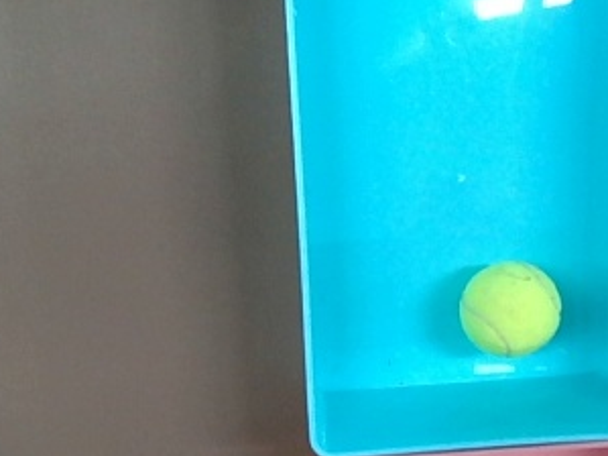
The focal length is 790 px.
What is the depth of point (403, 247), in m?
0.564
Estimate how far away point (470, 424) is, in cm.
52.4
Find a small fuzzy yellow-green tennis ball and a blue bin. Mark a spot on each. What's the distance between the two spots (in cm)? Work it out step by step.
Small fuzzy yellow-green tennis ball: pixel (511, 296), depth ≈ 51.8 cm
Blue bin: pixel (503, 51), depth ≈ 53.0 cm
Offset across the image ≈ 16.6 cm
Depth offset = 53.0 - 51.8 = 1.2 cm
Distance = √(offset across the image² + depth offset²) = √(16.6² + 1.2²) = 16.6 cm
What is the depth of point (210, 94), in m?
0.537
